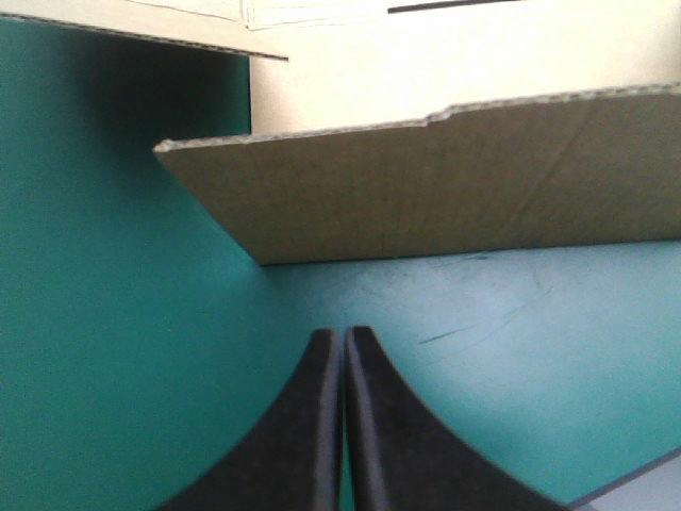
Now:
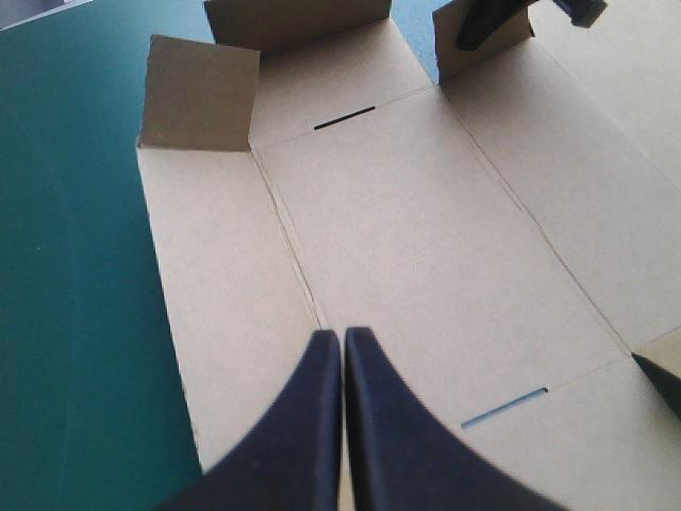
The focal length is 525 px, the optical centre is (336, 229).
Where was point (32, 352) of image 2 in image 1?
out of view
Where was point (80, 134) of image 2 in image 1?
out of view
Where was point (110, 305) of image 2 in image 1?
out of view
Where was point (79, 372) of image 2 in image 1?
out of view
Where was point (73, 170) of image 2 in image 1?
out of view
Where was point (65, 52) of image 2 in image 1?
out of view
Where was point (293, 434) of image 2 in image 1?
on the gripper
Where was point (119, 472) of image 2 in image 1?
out of view
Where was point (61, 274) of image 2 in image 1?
out of view
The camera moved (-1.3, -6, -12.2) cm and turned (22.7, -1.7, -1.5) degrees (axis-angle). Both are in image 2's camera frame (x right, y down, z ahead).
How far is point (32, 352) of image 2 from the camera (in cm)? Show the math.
Same point in image 1: out of view, so can't triangulate
Depth ~ 37.4 cm
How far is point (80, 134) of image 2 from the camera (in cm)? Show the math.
Same point in image 1: out of view, so can't triangulate
Depth ~ 49.9 cm
